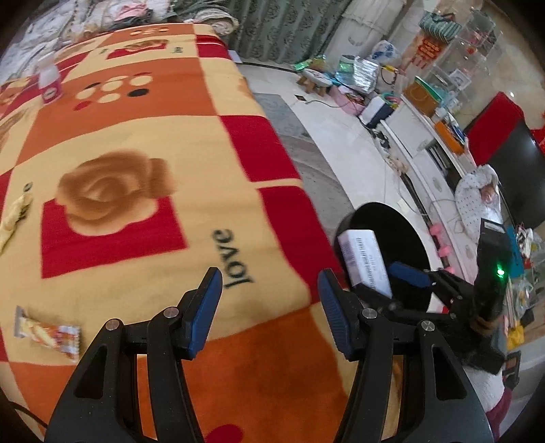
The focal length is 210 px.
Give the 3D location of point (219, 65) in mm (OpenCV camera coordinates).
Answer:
(-107, -331, 344)

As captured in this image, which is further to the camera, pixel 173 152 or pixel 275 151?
pixel 275 151

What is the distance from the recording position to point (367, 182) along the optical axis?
115.3 centimetres

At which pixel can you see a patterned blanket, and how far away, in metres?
(143, 143), 0.199 metres

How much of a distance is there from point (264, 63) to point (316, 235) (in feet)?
6.900

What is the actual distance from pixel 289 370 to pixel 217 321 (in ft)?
0.239

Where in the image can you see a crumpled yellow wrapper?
(15, 218)

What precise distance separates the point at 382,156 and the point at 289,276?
159.3 centimetres

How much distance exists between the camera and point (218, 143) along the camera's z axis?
0.761 feet

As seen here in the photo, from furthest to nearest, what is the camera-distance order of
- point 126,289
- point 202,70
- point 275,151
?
1. point 202,70
2. point 275,151
3. point 126,289

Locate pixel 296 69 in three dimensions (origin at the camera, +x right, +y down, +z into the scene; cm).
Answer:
(26.1, -152.1, 166.9)

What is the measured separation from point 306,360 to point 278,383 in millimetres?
32

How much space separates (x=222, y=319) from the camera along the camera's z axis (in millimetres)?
149

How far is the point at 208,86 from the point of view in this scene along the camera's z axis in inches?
11.43

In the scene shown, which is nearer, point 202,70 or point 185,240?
point 185,240

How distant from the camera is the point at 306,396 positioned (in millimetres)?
133

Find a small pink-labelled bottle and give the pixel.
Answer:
(49, 80)

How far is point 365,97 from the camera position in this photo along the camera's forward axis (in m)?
1.559

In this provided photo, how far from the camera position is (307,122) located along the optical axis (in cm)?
124.5

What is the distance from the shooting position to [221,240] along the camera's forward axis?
0.591 ft

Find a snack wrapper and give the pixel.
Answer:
[48, 332]
